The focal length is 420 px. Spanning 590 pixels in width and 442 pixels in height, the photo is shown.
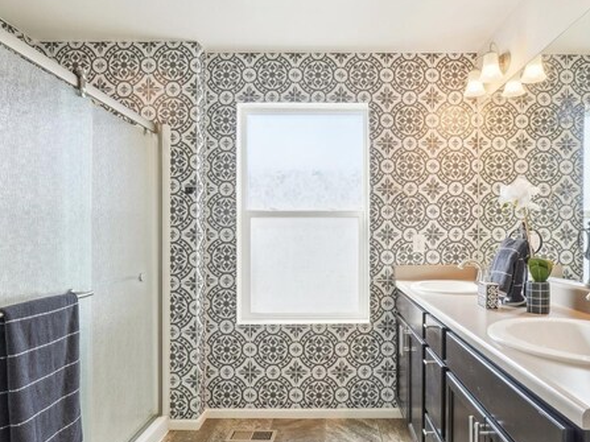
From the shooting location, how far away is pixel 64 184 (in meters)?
1.75

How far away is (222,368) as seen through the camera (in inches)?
107

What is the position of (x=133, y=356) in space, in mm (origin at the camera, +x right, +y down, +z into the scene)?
(-870, 747, 2351)

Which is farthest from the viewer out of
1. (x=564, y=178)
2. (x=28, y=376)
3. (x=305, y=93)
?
(x=305, y=93)

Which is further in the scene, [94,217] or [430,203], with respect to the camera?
[430,203]

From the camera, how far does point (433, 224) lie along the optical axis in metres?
2.65

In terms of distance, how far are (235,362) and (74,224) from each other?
53.8 inches

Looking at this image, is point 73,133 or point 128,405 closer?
point 73,133

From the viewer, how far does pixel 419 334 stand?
6.36 ft

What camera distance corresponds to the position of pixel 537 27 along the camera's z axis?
1.91 meters

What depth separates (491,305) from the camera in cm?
160

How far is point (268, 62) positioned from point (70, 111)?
1356mm

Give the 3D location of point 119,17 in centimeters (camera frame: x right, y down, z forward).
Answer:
(-96, -112, 250)

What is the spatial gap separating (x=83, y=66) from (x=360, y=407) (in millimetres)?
2791

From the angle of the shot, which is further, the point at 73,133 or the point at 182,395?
the point at 182,395

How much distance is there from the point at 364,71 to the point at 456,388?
81.3 inches

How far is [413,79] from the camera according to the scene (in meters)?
2.71

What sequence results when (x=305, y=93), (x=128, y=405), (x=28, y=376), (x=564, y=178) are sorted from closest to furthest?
(x=28, y=376)
(x=564, y=178)
(x=128, y=405)
(x=305, y=93)

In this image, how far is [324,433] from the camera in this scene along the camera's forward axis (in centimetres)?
243

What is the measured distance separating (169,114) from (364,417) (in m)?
2.28

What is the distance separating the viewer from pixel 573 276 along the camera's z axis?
1.63 m

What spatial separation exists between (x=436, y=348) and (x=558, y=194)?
2.86 ft

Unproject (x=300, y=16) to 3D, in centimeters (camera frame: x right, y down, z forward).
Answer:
(4, -110, 235)
